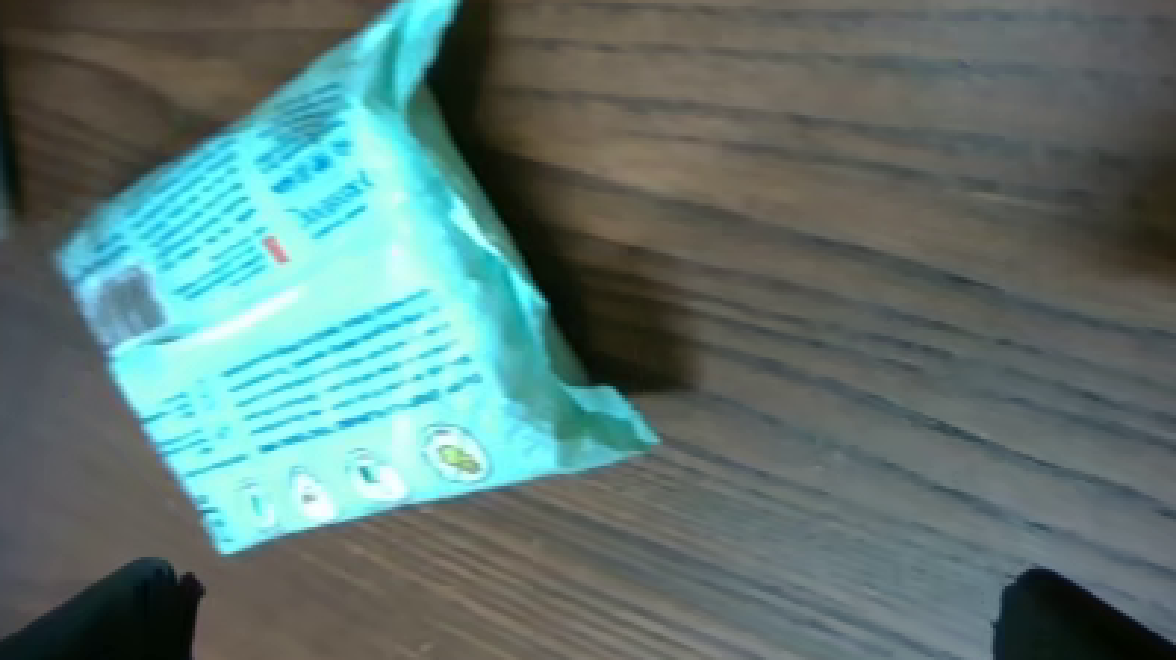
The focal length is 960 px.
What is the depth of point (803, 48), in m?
0.131
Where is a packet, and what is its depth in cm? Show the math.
Pixel: (319, 328)
Endpoints: (253, 113), (424, 501)
Span in pixels = sqrt((424 - 253)^2 + (501 - 113)^2) = 424 px
True span: about 7.0 cm
Depth = focal length * true span / span in pixels = 960 * 7.0 / 424 = 15.8 cm
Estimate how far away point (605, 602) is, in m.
0.182
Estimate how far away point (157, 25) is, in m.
0.191
